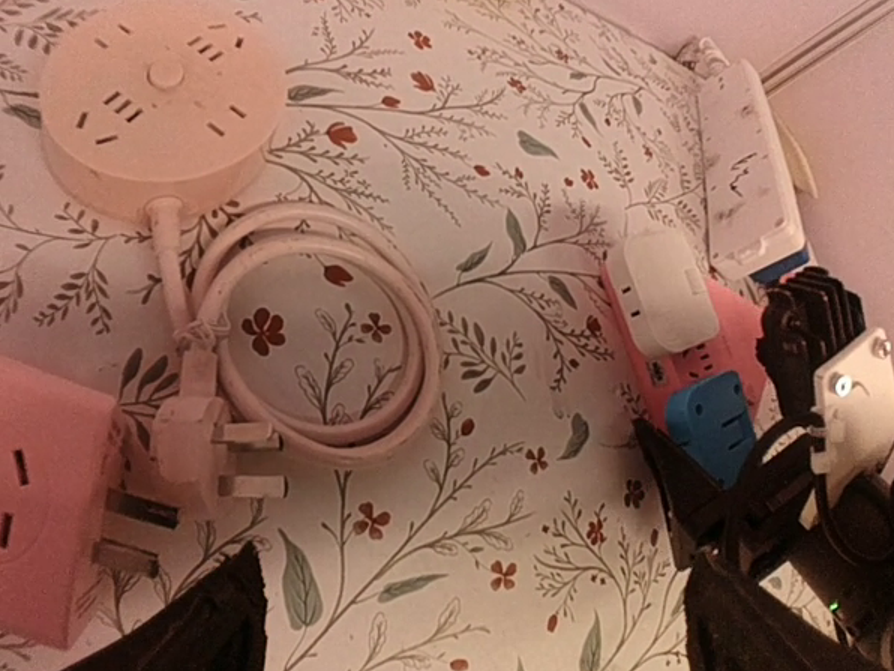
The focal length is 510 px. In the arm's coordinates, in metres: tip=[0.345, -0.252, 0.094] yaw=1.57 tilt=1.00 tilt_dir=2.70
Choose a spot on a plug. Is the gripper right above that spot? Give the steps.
Plug: pixel (60, 427)
Going straight down, the gripper lands at: (334, 566)
Offset right in the picture ≈ -0.087 m
Offset up in the picture ≈ 0.024 m
Picture right, in the arm's axes = (cos(yaw), sin(yaw)) = (cos(1.57), sin(1.57)) = (0.001, 1.000)
Picture up, in the arm's axes = (-sin(yaw), cos(yaw)) = (-1.000, 0.001)
Move = offset right * picture right + offset up * picture up = -0.087 * (0.001, 1.000) + 0.024 * (-1.000, 0.001) = (-0.024, -0.087) m
Goal = tip + move = (0.345, -0.252) + (-0.024, -0.087) = (0.321, -0.339) m
Length of the move = sqrt((-0.024)^2 + (-0.087)^2) = 0.090 m
Lined up (within 0.02 m)? 0.090 >= 0.02, so no
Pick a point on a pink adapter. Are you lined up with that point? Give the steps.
Pink adapter: pixel (726, 352)
Going straight down, the gripper lands at: (334, 566)
Offset right in the picture ≈ 0.199 m
Offset up in the picture ≈ 0.108 m
Picture right, in the arm's axes = (cos(yaw), sin(yaw)) = (cos(1.57), sin(1.57)) = (0.001, 1.000)
Picture up, in the arm's axes = (-sin(yaw), cos(yaw)) = (-1.000, 0.001)
Move = offset right * picture right + offset up * picture up = 0.199 * (0.001, 1.000) + 0.108 * (-1.000, 0.001) = (-0.108, 0.199) m
Goal = tip + move = (0.345, -0.252) + (-0.108, 0.199) = (0.237, -0.053) m
Length of the move = sqrt((-0.108)^2 + 0.199^2) = 0.226 m
Lined up (within 0.02 m)? 0.226 >= 0.02, so no
